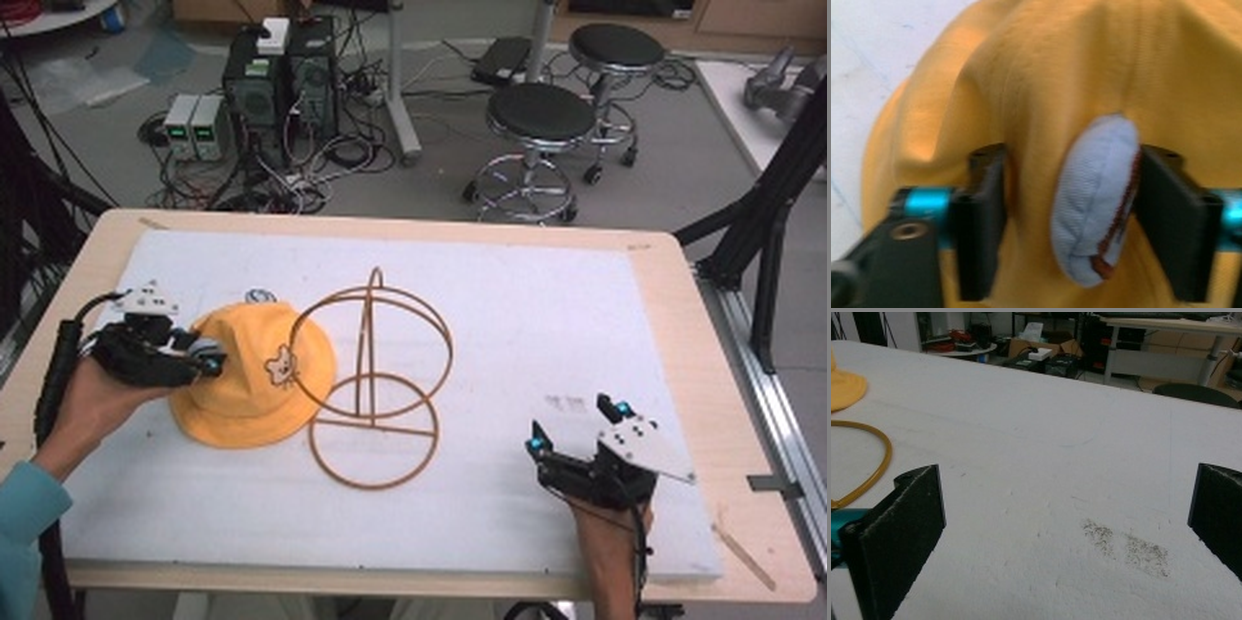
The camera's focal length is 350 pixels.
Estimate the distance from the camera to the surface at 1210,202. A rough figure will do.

7 centimeters

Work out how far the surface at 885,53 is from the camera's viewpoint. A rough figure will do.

22 centimeters

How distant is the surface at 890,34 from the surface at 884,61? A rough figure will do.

2 centimeters

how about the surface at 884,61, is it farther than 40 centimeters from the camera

no

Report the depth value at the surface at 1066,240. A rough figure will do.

9 centimeters

